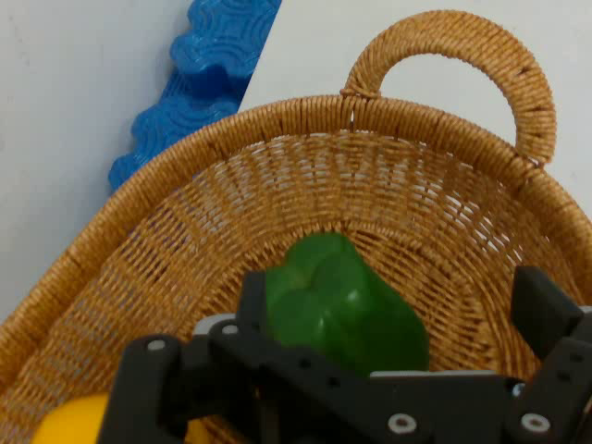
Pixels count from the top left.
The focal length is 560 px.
Estimate how far from the lens the spot at pixel x=307, y=388 is.
About 10.8 centimeters.
Which one's nearer, the spot at pixel x=324, y=175 or the bell pepper located at x=339, y=305?
The bell pepper located at x=339, y=305.
If I drew a straight line from the wicker basket located at x=167, y=277 to the bell pepper located at x=339, y=305, how long would it be?
About 13.6 centimeters.
Is it the case that the spot at pixel x=524, y=36 is closer to the camera than the spot at pixel x=449, y=248? True or false?
False.
Find the distance between the spot at pixel x=219, y=379 and the spot at pixel x=478, y=279.
About 19.0 centimeters.
Checking: how far is the spot at pixel x=307, y=388 from the spot at pixel x=524, y=36?
About 36.4 centimeters.
Which of the wicker basket located at x=167, y=277 or the spot at pixel x=219, y=379 is the shorter distance from the camera?
The spot at pixel x=219, y=379.
